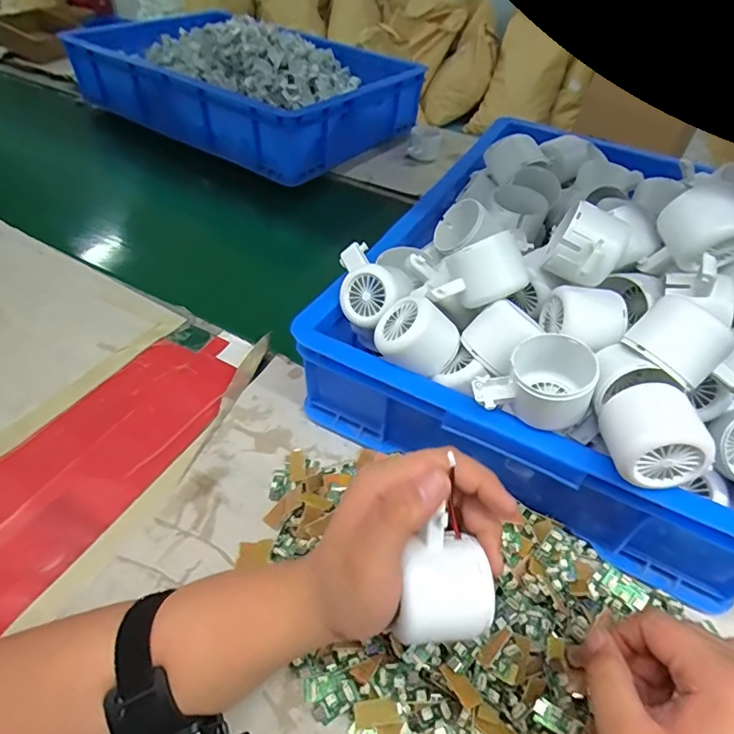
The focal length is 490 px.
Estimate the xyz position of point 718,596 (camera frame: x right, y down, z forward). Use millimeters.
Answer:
(276, 180, 384)

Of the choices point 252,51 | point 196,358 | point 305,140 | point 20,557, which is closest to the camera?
point 20,557

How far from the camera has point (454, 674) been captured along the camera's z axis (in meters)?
0.331

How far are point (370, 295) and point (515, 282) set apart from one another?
123mm

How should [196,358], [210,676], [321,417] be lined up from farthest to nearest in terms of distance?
[196,358] → [321,417] → [210,676]

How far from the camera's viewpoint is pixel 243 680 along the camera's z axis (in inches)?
10.93

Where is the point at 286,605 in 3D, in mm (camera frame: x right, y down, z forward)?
(-43, 129, 266)

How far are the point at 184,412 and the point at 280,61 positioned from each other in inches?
27.34

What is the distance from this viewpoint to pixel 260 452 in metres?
0.476

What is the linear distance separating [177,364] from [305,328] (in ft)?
0.651

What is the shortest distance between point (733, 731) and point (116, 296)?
2.252ft

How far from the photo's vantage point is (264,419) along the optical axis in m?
0.501

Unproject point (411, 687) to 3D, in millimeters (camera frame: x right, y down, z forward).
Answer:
(30, 218, 334)

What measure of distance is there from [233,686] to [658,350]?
1.133 feet

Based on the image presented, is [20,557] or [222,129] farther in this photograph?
[222,129]

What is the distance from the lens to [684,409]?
0.310 metres

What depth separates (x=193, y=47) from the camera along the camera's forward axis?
35.48 inches

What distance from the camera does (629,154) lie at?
64.7 cm

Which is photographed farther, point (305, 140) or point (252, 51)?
point (252, 51)

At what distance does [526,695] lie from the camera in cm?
33.2

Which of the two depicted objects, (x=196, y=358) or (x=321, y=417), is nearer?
(x=321, y=417)

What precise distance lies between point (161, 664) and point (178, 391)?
297 mm

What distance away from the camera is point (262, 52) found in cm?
85.8
